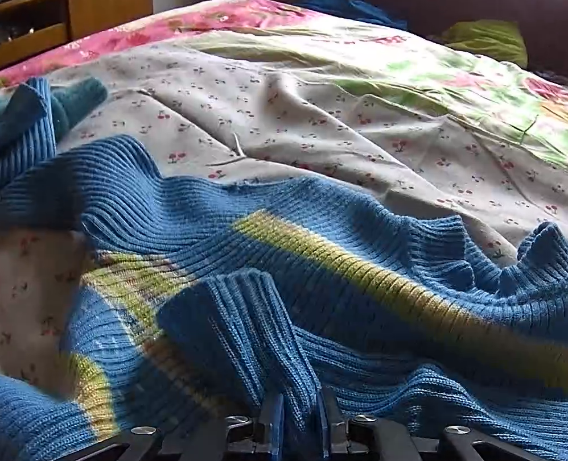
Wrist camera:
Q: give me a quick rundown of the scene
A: A striped knit garment is spread out, rumpled, on a bed with floral-patterned fabric. Dark gripper parts show along the bottom edge. There's a piece of wooden furniture at the top left and a yellow-green item toward the back right.
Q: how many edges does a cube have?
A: 12 edges
Q: Can you tell me which is farther away, the wooden cabinet located at <71, 13> or point <181, 99>? Format: JSON
A: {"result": "wooden cabinet located at <71, 13>"}
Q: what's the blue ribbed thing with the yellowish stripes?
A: It looks like a knitted sweater.
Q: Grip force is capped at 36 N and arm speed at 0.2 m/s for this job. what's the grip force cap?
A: 36 N
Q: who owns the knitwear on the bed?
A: Can't tell from the photo.
